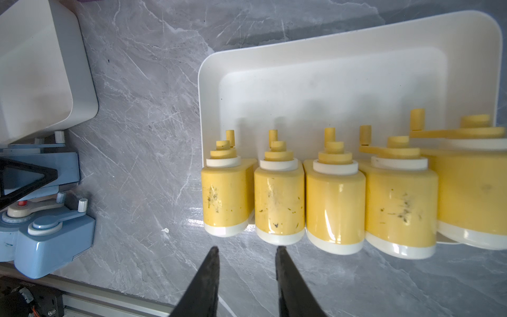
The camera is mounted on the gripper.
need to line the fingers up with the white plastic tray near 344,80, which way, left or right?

Right.

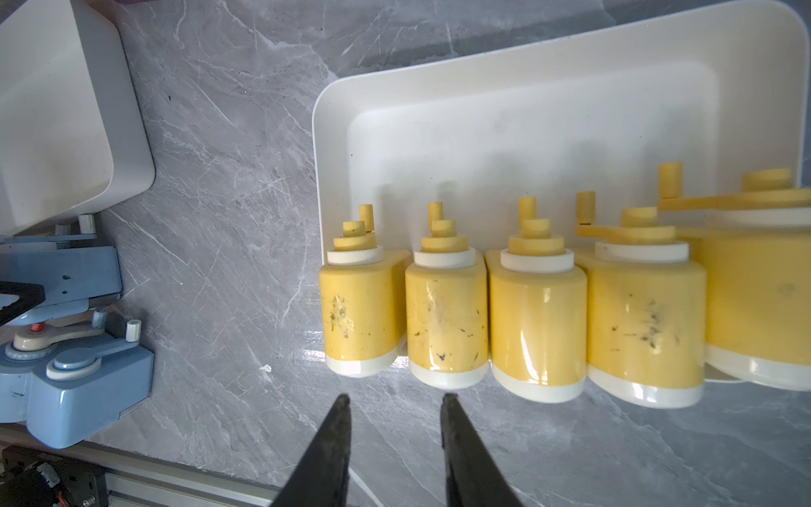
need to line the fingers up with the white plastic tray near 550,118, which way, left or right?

Right.

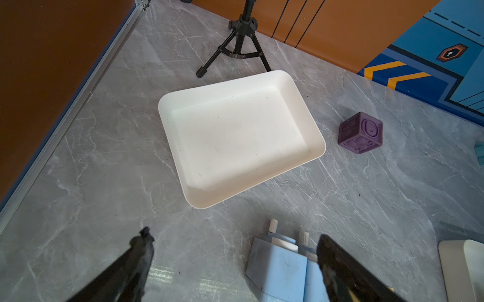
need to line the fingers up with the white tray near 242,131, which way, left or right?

Right.

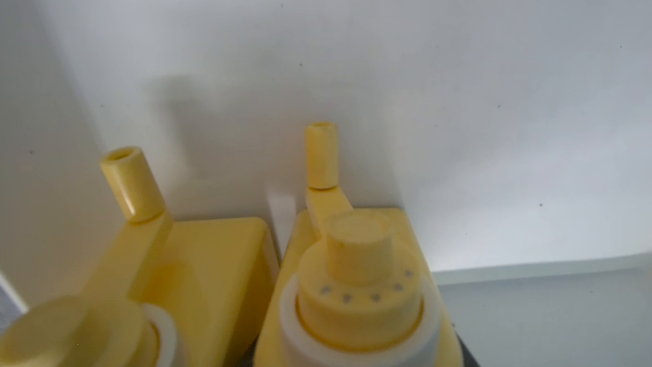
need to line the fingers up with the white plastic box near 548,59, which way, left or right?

Right.

